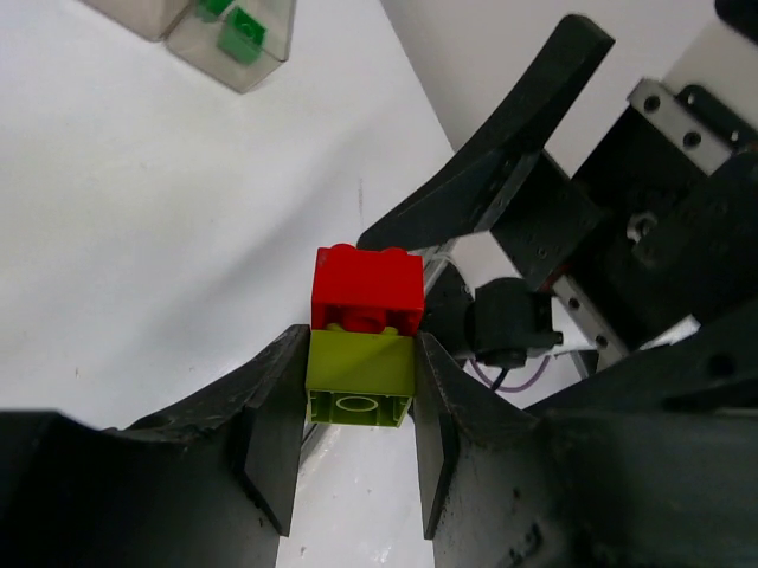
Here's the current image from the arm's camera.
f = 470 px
To pick up the red lego seen at (367, 290), how wide is it across, in cm?
3.2 cm
depth of the yellow-green lego seen at (361, 375)
I need it in cm.
13.3 cm
